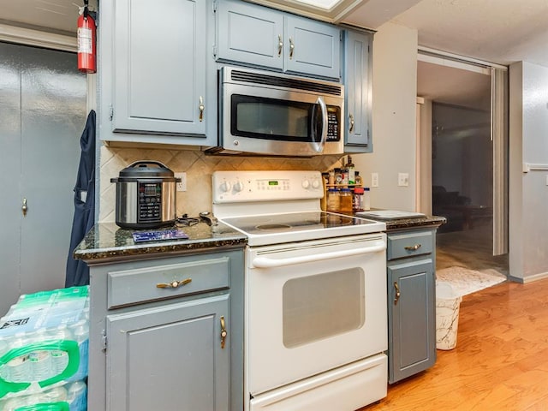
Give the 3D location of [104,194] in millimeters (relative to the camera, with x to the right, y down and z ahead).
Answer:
(-900, -57, 1676)

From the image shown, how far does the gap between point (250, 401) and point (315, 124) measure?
1407 millimetres

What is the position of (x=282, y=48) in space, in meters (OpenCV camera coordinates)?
(0.05, -0.88, 1.77)

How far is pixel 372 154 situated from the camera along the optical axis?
2.47 meters

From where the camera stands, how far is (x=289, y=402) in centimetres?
139

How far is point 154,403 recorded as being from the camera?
1.15 m

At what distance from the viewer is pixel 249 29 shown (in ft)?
5.52

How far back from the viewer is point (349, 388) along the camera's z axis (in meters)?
1.53

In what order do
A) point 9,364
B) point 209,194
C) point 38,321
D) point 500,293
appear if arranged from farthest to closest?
point 500,293 > point 209,194 > point 38,321 > point 9,364

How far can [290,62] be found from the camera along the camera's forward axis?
180 centimetres

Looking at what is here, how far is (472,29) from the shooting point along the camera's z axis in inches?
105

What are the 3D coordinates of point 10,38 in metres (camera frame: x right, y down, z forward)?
(-1.89, -1.20, 2.27)

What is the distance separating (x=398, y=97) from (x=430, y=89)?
159 cm

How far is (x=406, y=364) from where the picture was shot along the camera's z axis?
1.72 metres

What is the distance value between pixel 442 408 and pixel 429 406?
6 cm

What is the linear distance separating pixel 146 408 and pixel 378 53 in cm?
267

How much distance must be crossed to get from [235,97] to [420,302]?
1.50 meters

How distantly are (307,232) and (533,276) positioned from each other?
3.62m

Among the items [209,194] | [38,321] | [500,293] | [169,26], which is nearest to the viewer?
[38,321]

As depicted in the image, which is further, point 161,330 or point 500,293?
point 500,293

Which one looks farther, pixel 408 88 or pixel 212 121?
pixel 408 88

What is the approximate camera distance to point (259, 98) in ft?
5.41
